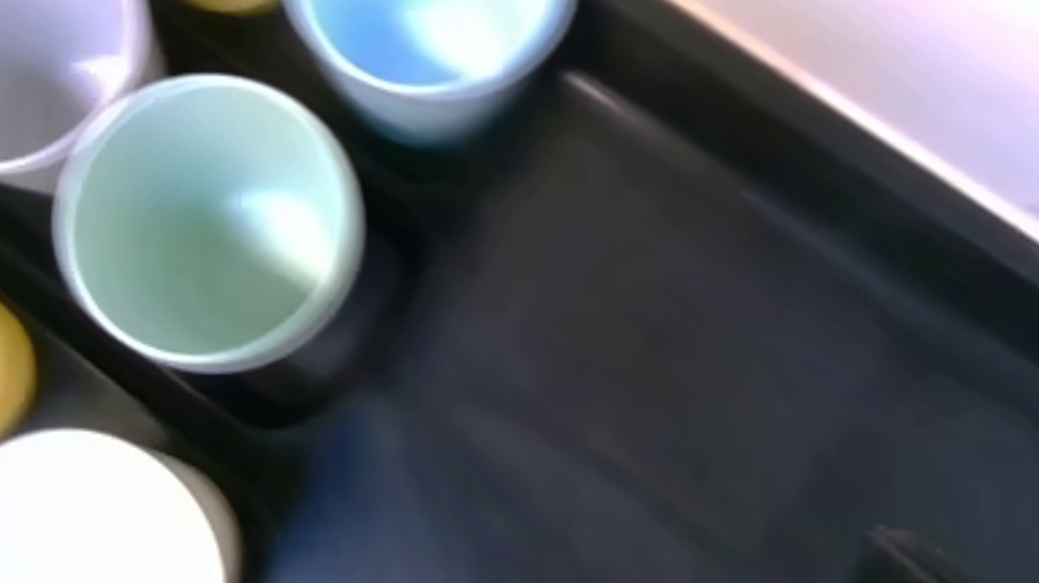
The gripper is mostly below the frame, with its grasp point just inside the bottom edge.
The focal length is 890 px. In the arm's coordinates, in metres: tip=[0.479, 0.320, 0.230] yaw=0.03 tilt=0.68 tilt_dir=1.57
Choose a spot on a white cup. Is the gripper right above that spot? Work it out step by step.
White cup: pixel (77, 562)
Spot straight below the gripper: (397, 464)
Error right in the picture ~ -0.077 m
Error up in the picture ~ -0.021 m
Picture right, in the arm's axes = (cos(yaw), sin(yaw)) = (cos(0.03), sin(0.03)) = (1.000, 0.030)
Picture up, in the arm's axes = (-sin(yaw), cos(yaw)) = (-0.030, 1.000)
Move = error right * picture right + error up * picture up = -0.077 * (1.000, 0.030) + (-0.021) * (-0.030, 1.000) = (-0.076, -0.023) m
Goal = tip + move = (0.479, 0.320) + (-0.076, -0.023) = (0.403, 0.297) m
Length of the move = sqrt((-0.076)**2 + (-0.023)**2) = 0.079 m
Lined up (within 0.02 m)? 0.079 >= 0.02, so no
